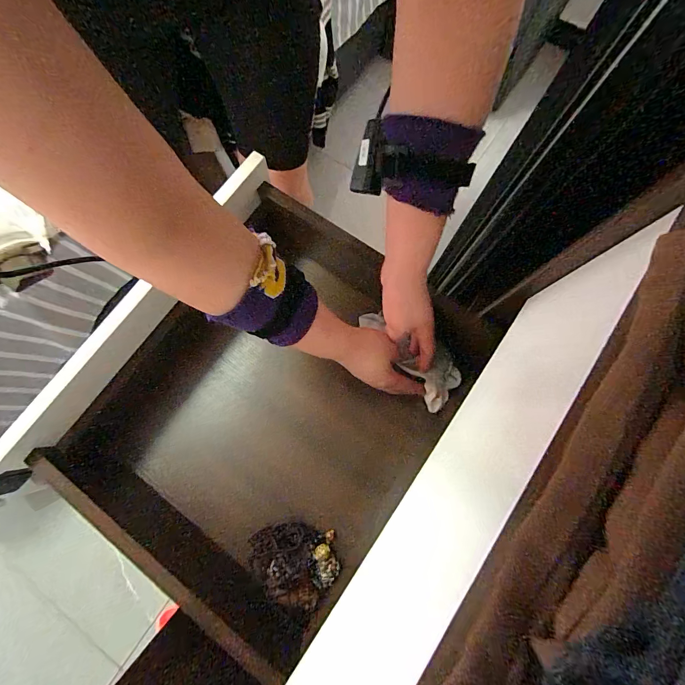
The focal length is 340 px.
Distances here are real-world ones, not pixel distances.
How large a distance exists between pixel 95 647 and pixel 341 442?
1.226 metres

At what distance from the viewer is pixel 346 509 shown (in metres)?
0.477

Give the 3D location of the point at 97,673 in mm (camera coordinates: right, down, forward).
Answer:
(-731, 981, 1001)

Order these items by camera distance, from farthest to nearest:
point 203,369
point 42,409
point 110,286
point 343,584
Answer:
point 110,286, point 203,369, point 343,584, point 42,409

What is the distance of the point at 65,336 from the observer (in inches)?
30.32

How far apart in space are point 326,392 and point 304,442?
0.262 feet

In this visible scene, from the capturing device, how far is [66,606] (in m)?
1.054

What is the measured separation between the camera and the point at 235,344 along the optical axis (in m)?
0.532

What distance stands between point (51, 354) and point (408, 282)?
0.833 meters

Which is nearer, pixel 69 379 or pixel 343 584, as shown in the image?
pixel 69 379

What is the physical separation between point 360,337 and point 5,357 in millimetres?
779

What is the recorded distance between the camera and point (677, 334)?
134mm

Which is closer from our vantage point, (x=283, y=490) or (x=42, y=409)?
(x=42, y=409)

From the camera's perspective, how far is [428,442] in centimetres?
49.4

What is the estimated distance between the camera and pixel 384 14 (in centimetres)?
121.8

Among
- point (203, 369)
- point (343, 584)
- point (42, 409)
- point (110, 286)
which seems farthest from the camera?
point (110, 286)

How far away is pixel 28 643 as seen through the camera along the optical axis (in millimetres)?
952

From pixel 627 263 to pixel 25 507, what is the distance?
167.7 centimetres

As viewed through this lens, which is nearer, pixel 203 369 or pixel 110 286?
pixel 203 369

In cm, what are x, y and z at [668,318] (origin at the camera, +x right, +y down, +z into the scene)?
(12.5, -0.9, 13.9)

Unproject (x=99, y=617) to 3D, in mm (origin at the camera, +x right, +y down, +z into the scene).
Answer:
(-796, 898, 1098)

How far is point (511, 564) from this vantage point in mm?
121

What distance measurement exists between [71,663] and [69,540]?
1.136 ft
